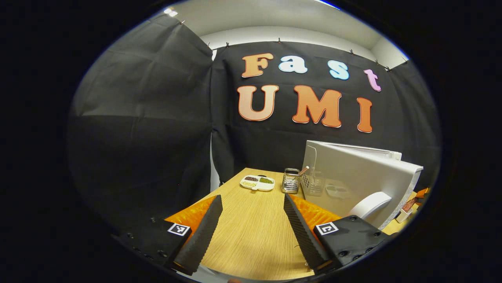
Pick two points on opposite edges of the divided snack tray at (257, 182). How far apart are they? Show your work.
Physical size ≈ 16.8 cm
Edges: (240, 181), (275, 184)
Apparent size = sqrt((275 - 240)^2 + (184 - 181)^2) = 35 px
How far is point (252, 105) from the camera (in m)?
0.916
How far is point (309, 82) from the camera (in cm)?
77.7
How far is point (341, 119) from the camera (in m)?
0.714
